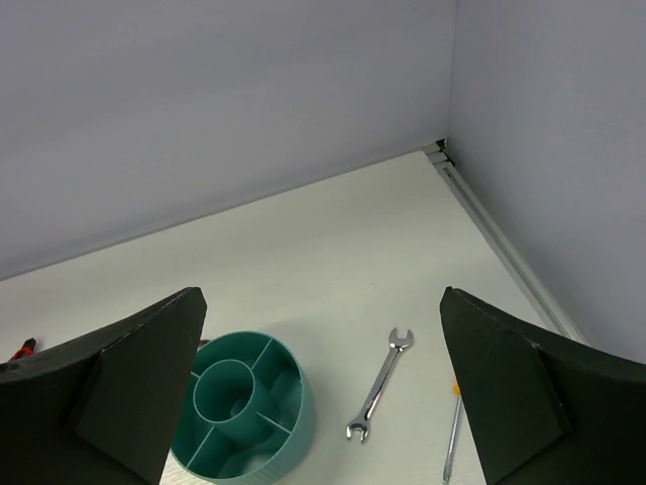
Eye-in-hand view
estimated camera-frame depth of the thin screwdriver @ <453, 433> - 16.7 in
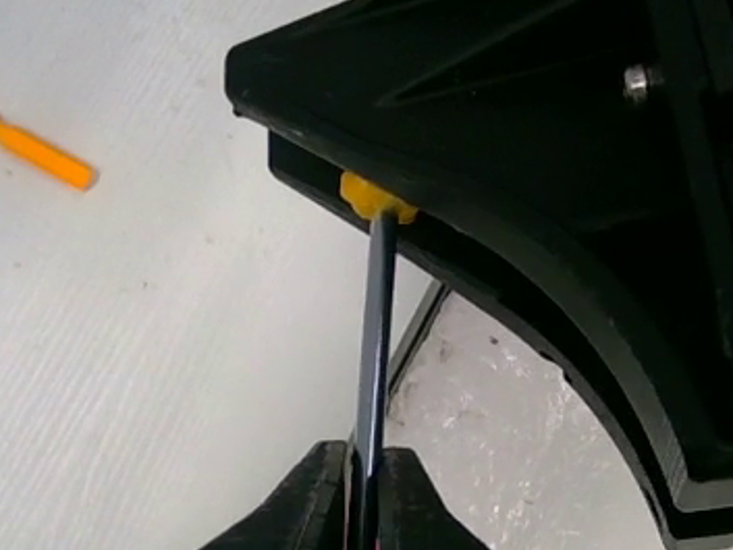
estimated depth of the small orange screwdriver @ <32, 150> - 14.0 in
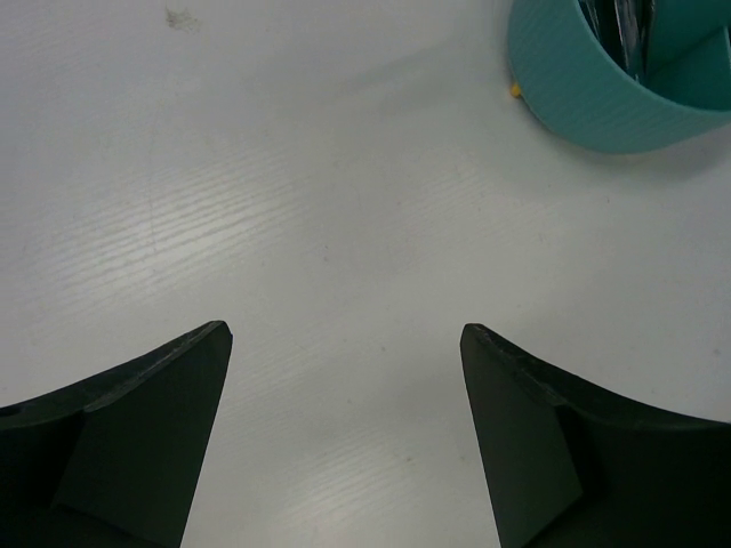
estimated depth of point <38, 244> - 10.5 in
